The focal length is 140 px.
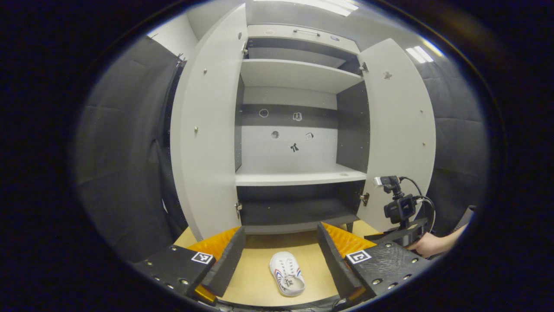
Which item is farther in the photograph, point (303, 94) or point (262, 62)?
point (303, 94)

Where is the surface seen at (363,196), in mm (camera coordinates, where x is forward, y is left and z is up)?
(434, -325, -167)

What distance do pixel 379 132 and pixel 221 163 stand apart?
0.487m

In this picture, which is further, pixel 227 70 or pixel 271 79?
pixel 271 79

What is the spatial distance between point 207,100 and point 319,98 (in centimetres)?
58.4

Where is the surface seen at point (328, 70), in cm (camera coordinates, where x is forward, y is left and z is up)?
(40.6, -19.4, 38.0)

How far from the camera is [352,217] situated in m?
0.451

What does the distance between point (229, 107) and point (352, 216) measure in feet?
2.013

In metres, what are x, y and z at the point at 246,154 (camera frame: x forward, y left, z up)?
(0.622, 0.146, 0.017)

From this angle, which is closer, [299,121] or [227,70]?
[227,70]

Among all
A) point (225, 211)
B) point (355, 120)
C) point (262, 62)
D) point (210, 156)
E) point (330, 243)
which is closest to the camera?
point (330, 243)

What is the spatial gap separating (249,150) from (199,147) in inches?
17.68

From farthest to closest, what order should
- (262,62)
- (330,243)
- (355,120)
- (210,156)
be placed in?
(355,120) > (262,62) > (210,156) > (330,243)

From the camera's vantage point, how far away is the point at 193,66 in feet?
0.349

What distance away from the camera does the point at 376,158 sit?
388mm

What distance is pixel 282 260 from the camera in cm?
34.7

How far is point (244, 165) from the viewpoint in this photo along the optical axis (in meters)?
0.614

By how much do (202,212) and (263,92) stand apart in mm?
597

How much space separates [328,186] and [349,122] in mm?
387

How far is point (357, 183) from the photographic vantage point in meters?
0.491

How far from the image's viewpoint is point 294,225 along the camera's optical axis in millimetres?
442

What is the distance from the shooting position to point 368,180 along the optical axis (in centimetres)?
42.2

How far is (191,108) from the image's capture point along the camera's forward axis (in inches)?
5.31
